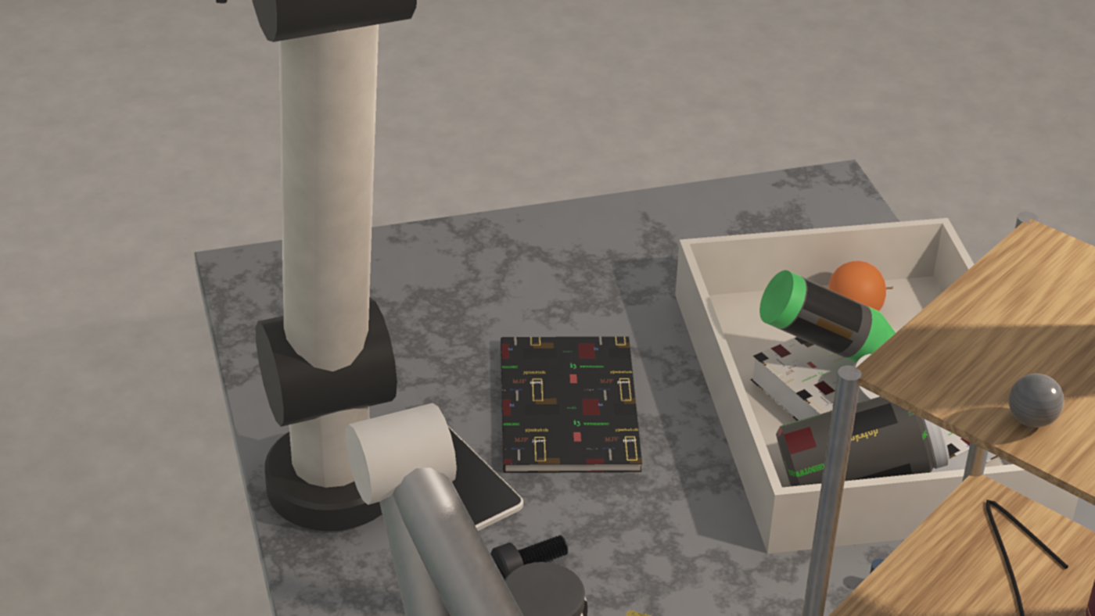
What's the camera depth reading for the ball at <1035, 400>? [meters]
The camera is 1.18m from the ball at <1035, 400>.
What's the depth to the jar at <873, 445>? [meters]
1.79m from the camera.
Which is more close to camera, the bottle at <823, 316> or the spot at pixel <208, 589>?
I'd say the bottle at <823, 316>.
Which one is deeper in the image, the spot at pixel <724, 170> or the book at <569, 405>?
The spot at pixel <724, 170> is further.
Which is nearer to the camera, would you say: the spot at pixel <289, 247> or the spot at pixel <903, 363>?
Pretty sure it's the spot at pixel <903, 363>.
